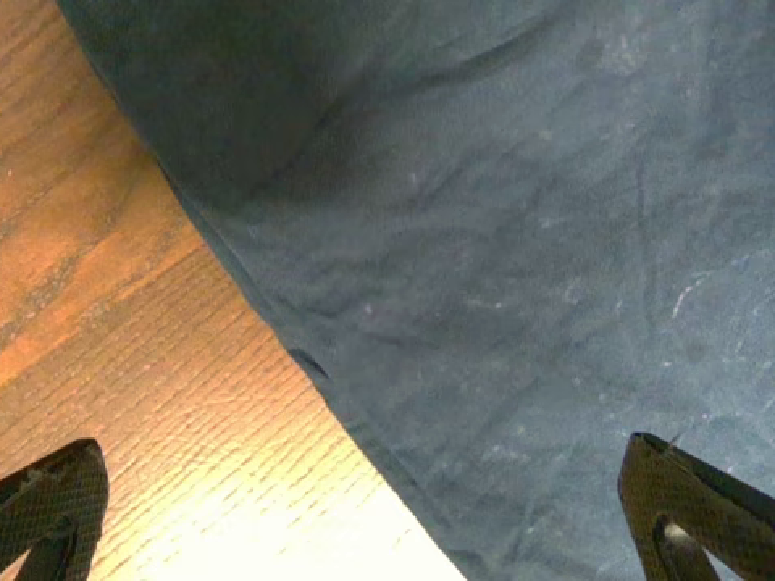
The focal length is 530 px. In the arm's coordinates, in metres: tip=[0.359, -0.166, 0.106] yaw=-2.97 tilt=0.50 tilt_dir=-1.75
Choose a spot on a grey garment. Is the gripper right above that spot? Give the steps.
Grey garment: at (530, 199)
Going straight down, the gripper lands at: (305, 388)
Error right in the image: about 0.087 m
Error up in the image: about 0.076 m
Image right, in the arm's axes = (cos(yaw), sin(yaw)) = (cos(-2.97), sin(-2.97)) = (-0.985, -0.171)
Image up, in the arm's axes = (-sin(yaw), cos(yaw)) = (0.171, -0.985)
Move = error right * image right + error up * image up = 0.087 * (-0.985, -0.171) + 0.076 * (0.171, -0.985) = (-0.073, -0.090) m
Goal = tip + move = (0.359, -0.166) + (-0.073, -0.090) = (0.286, -0.256) m
Distance to move = sqrt((-0.073)^2 + (-0.090)^2) = 0.116 m
Lined up (within 0.02 m)? 0.116 >= 0.02, so no
